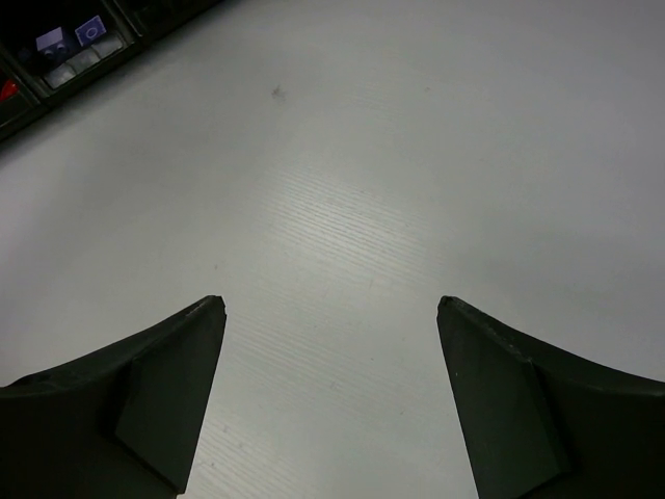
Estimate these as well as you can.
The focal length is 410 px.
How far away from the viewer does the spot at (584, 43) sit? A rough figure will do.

34 cm

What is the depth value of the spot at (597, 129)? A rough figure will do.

32 cm

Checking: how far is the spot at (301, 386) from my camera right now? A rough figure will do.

31 cm

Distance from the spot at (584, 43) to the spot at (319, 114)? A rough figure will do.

23 cm

